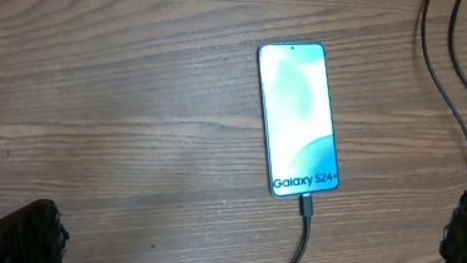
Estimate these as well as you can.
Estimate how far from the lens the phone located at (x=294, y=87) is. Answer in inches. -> 17.0
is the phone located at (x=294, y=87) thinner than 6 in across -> Yes
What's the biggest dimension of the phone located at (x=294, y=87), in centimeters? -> 15.8
